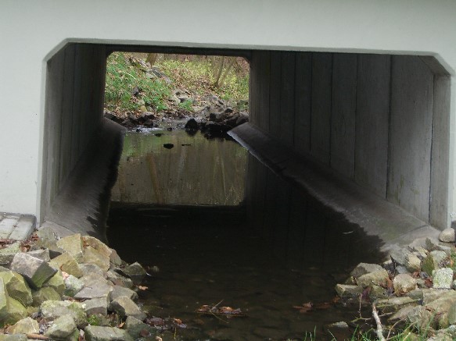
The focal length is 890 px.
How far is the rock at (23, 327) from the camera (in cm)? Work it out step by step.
Edges: (7, 329), (38, 325)
Actual size ≈ 21.2 cm
Apparent size = √((38 − 7)² + (329 − 325)²) = 31 px
Distance = focal length × actual size / apparent size = 890 × 21.2 / 31 = 608.6 cm
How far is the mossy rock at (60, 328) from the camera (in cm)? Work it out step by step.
Edges: (45, 335), (74, 318)
Actual size ≈ 23.3 cm
Apparent size = √((74 − 45)² + (335 − 318)²) = 34 px
Distance = focal length × actual size / apparent size = 890 × 23.3 / 34 = 609.9 cm
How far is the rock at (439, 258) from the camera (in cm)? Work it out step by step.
Edges: (433, 250), (442, 264)
Actual size ≈ 14.9 cm
Apparent size = √((442 − 433)² + (264 − 250)²) = 17 px
Distance = focal length × actual size / apparent size = 890 × 14.9 / 17 = 780.1 cm
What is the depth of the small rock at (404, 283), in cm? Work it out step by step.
Edges: (392, 283), (416, 283)
Actual size ≈ 21.8 cm
Apparent size = 416 − 392 = 24 px
Distance = focal length × actual size / apparent size = 890 × 21.8 / 24 = 808.4 cm
